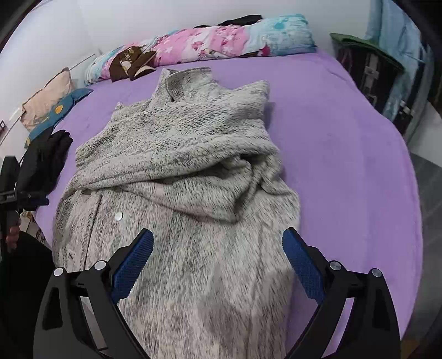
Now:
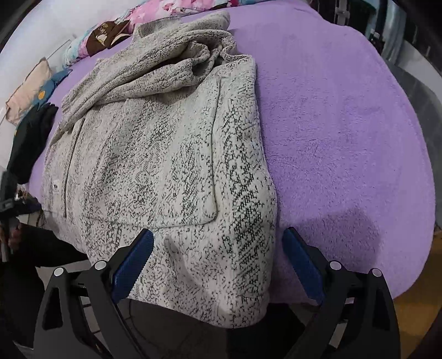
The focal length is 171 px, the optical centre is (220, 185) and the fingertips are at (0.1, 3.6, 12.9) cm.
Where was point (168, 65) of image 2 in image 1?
[204, 182]
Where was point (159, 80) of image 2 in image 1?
[193, 204]
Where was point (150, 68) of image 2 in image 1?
[181, 175]
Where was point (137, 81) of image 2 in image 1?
[166, 192]
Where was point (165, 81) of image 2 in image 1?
[200, 208]
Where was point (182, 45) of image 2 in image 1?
[222, 159]
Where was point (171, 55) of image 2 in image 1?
[208, 167]
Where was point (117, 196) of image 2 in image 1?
[153, 318]
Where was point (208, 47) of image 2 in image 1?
[251, 163]
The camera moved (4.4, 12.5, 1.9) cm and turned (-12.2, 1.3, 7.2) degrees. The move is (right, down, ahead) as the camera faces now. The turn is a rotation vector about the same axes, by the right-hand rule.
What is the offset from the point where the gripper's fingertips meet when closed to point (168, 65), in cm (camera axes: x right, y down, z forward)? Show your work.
Match in image 1: (204, 182)
Lens distortion: too large to triangulate
Depth by eye ≈ 19.0 cm
Right of the camera ≈ -7.3 cm
Down from the camera ≈ -17.1 cm
From the fingertips = (right, down, depth) - fingertips = (-7.3, -17.1, 19.0) - (0.1, 3.6, 12.9) = (-7.4, -20.7, 6.1) cm
Between the fingers? no
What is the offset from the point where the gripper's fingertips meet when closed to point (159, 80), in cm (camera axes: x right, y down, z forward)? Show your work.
Match in image 1: (193, 204)
Lens distortion: too large to triangulate
Depth by eye ≈ 19.0 cm
Right of the camera ≈ -8.2 cm
Down from the camera ≈ -14.3 cm
From the fingertips = (right, down, depth) - fingertips = (-8.2, -14.3, 19.0) - (0.1, 3.6, 12.9) = (-8.3, -17.9, 6.1) cm
Between the fingers? no
